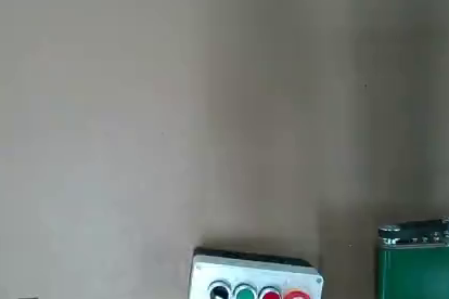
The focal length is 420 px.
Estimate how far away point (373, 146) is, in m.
0.596
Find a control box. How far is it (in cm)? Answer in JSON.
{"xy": [256, 285], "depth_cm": 54.5}
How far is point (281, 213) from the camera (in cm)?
60.4
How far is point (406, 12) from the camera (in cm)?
57.8
